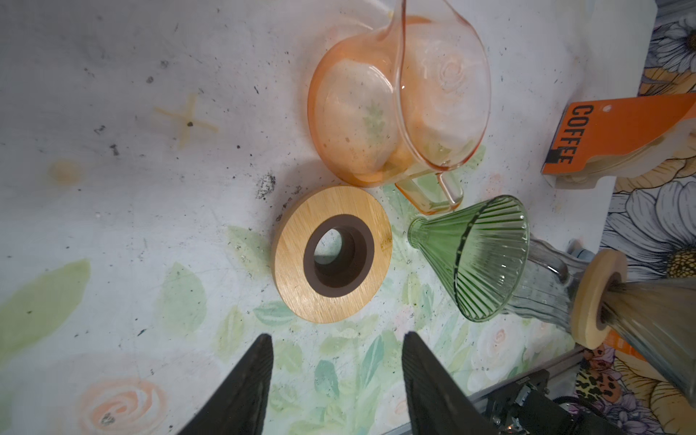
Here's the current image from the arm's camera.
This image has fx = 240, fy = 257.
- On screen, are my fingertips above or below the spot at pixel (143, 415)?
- above
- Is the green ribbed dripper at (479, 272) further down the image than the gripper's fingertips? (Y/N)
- N
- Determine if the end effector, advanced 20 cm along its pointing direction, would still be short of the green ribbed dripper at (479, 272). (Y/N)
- N
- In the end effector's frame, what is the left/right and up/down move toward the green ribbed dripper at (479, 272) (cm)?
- 13 cm to the right; 6 cm down
